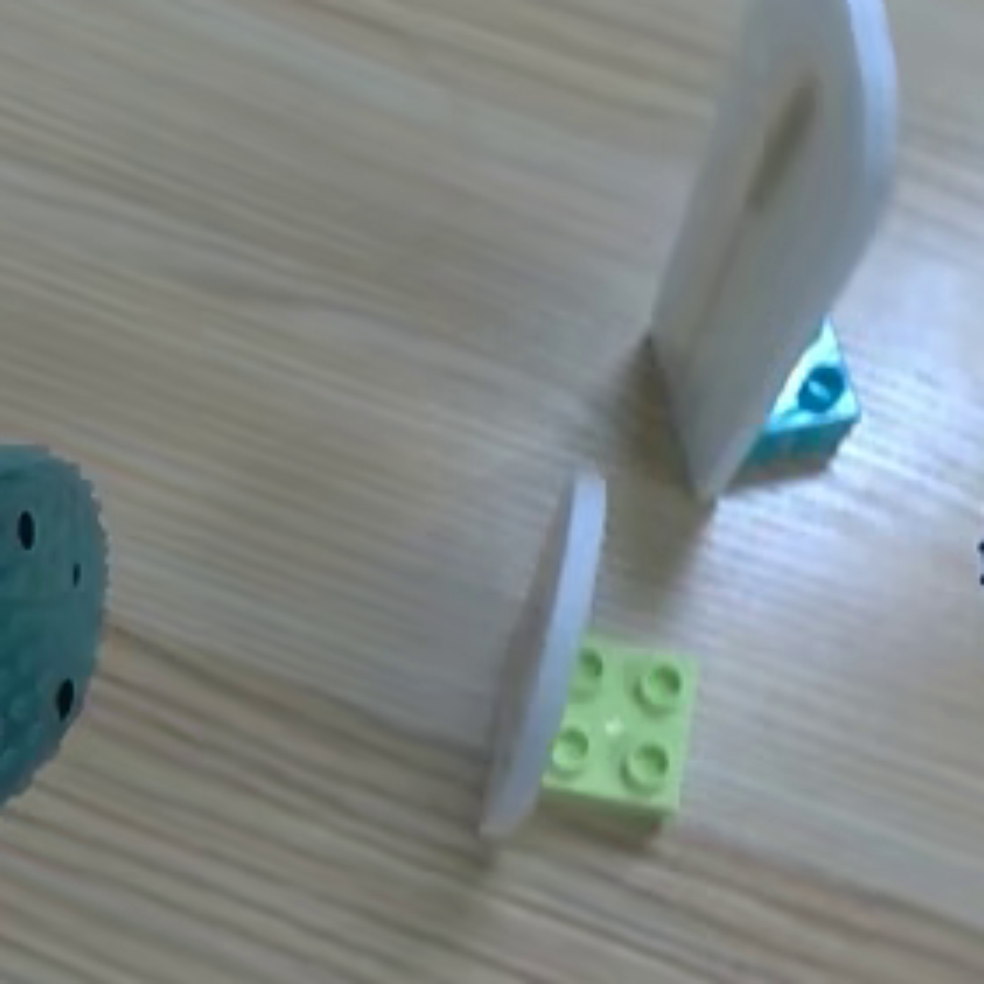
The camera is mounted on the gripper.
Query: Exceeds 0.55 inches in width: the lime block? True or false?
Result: True
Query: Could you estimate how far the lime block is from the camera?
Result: About 11.6 inches
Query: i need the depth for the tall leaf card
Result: About 9.9 inches
